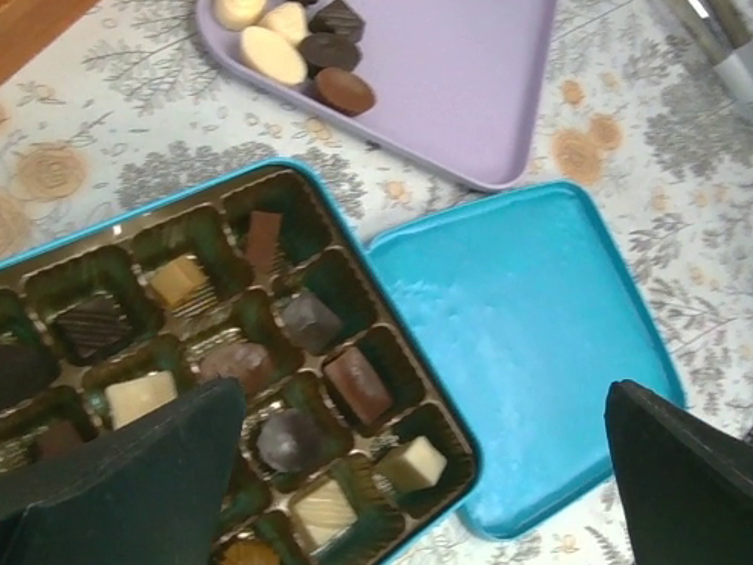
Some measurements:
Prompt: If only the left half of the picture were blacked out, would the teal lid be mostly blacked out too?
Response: no

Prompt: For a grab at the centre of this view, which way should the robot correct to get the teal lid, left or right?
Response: right

